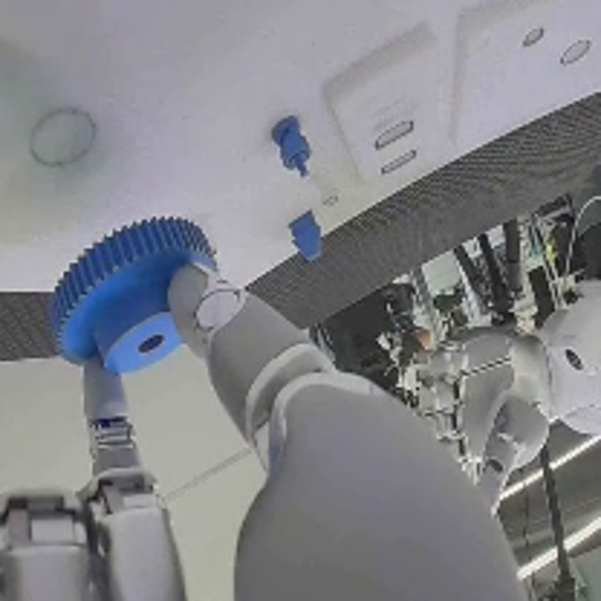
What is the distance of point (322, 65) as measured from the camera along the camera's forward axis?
163 mm

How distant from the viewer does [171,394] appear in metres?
1.268

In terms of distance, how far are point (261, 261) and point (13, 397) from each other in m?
0.926

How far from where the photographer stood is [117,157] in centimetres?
14.6

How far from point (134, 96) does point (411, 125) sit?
0.158 m

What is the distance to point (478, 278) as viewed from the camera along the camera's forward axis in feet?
2.729

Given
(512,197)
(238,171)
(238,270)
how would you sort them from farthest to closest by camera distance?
(512,197), (238,270), (238,171)

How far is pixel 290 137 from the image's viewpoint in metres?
0.186

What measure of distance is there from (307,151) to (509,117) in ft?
0.589

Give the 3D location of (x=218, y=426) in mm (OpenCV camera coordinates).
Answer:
(-290, 355, 1340)

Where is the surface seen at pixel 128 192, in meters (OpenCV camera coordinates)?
(-0.075, -0.043, 0.170)

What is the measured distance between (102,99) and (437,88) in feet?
0.544

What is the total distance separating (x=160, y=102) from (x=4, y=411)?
1.076 meters

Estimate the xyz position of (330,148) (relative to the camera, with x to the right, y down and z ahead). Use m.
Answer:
(0.019, -0.070, 0.228)

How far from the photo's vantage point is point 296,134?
187 mm

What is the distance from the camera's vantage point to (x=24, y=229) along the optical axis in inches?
5.69

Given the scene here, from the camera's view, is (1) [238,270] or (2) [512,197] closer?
(1) [238,270]

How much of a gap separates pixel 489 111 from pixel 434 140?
0.043 meters

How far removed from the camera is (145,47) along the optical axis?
0.112 metres

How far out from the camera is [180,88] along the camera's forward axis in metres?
0.136

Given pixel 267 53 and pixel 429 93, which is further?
pixel 429 93

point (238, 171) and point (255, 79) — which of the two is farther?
point (238, 171)

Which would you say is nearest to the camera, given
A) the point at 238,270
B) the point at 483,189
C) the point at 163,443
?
the point at 238,270
